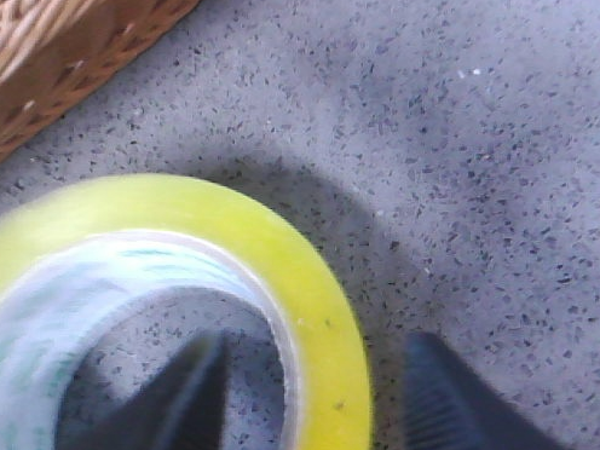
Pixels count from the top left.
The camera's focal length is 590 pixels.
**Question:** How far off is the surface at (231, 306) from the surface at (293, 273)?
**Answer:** approximately 5.1 centimeters

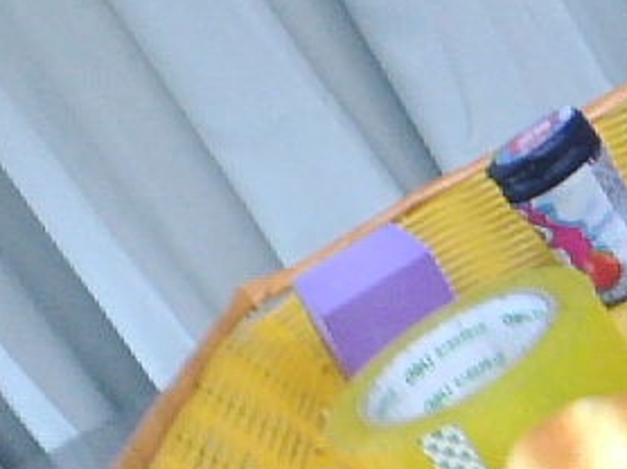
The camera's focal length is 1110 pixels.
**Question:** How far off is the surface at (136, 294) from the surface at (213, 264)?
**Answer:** approximately 5.9 centimeters

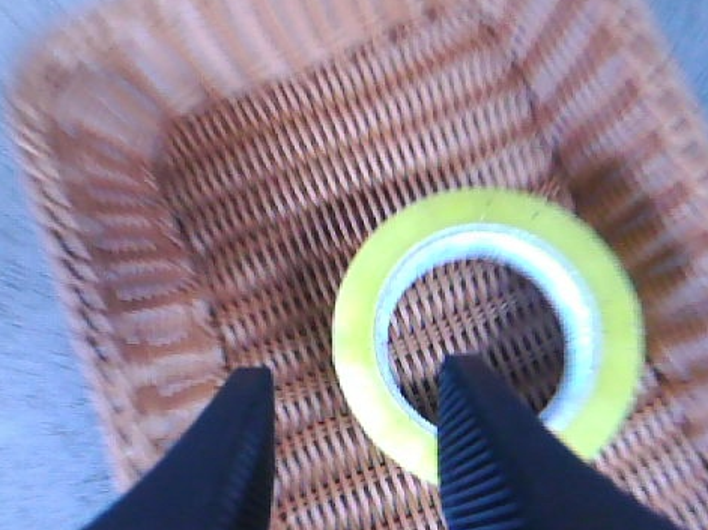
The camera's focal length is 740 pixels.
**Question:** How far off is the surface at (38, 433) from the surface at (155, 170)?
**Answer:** approximately 13.5 centimeters

